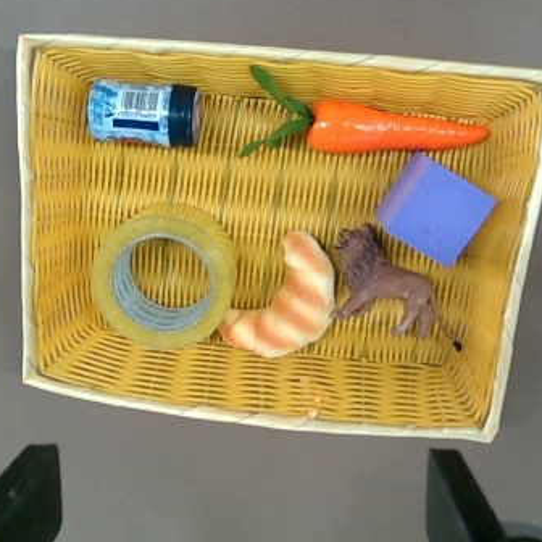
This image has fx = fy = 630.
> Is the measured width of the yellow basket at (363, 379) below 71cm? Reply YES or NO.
YES
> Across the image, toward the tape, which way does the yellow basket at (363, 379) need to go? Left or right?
Left
